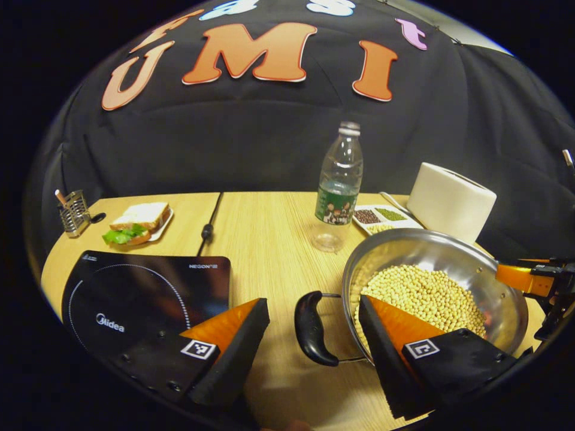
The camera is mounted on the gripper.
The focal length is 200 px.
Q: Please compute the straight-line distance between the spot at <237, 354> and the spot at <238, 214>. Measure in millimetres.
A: 335 mm.
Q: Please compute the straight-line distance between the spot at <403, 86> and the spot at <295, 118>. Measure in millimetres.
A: 434 mm.
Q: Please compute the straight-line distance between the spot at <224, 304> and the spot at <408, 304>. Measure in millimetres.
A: 205 mm.
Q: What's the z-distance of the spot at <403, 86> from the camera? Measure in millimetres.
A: 434 mm.
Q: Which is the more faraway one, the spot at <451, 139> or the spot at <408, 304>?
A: The spot at <451, 139>.
